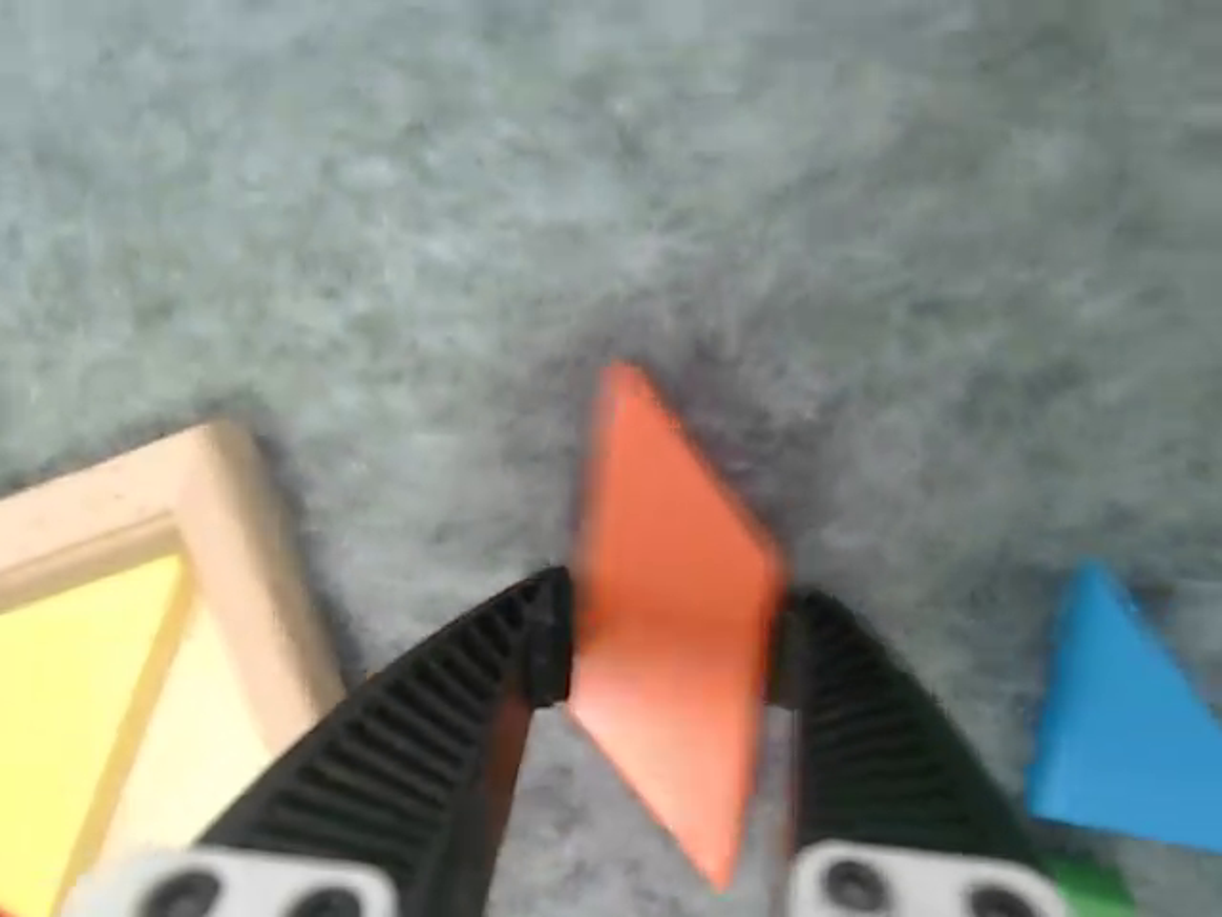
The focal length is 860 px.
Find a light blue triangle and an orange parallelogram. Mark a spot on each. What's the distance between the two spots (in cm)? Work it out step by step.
Light blue triangle: pixel (1117, 738), depth ≈ 10.9 cm
Orange parallelogram: pixel (665, 671), depth ≈ 11.8 cm
Difference in the image plane ≈ 5.7 cm
Depth difference = 11.8 - 10.9 = 0.9 cm
Straight-line distance = √(difference in the image plane² + depth difference²) = √(5.7² + 0.9²) = 5.8 cm
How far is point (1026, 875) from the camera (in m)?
0.074
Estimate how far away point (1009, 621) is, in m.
0.116
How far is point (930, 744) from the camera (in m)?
0.092
